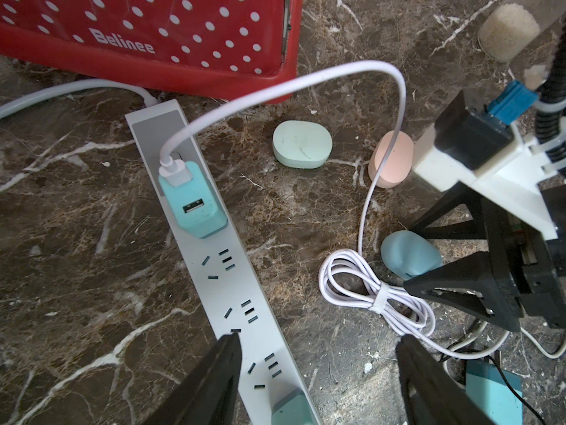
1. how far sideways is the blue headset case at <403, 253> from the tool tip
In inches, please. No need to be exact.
3 inches right
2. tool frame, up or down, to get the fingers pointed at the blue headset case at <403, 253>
Down
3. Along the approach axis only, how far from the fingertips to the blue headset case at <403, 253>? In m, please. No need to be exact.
0.12 meters
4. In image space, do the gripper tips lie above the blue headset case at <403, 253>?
No
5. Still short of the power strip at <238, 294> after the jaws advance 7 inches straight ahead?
No
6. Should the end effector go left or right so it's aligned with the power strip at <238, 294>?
Left
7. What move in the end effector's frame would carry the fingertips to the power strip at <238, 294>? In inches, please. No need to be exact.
2 inches left / 2 inches down / 3 inches forward
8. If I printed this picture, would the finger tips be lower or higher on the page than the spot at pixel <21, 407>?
Higher
